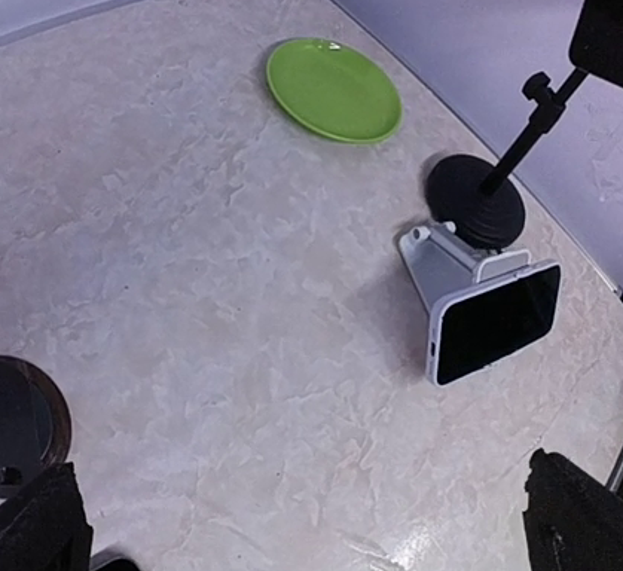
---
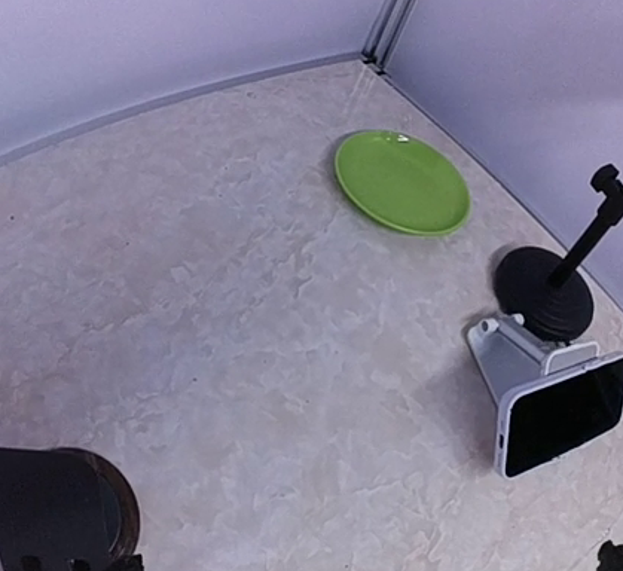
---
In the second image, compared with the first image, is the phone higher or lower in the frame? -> lower
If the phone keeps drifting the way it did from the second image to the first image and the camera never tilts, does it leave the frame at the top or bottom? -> top
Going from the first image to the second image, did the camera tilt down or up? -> up
